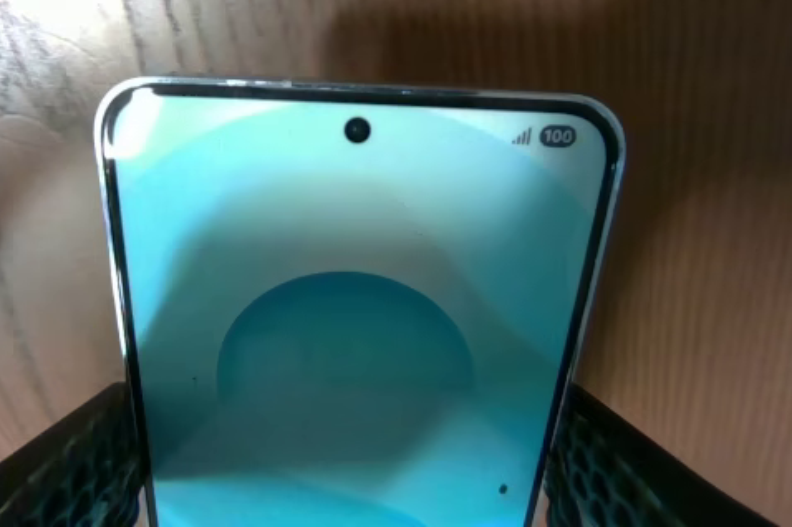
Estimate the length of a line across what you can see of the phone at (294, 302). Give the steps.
Real size: about 7.4 cm
Endpoints: (116, 302), (589, 302)
Apparent size = 589 - 116 = 473 px
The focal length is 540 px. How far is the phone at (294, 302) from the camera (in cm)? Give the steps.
Depth = focal length * real size / apparent size = 540 * 7.4 / 473 = 8.4 cm
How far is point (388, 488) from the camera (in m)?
0.097
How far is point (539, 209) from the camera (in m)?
0.078
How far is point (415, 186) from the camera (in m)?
0.077
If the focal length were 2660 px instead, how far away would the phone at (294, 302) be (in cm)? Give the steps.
Depth = focal length * real size / apparent size = 2660 * 7.4 / 473 = 41.6 cm
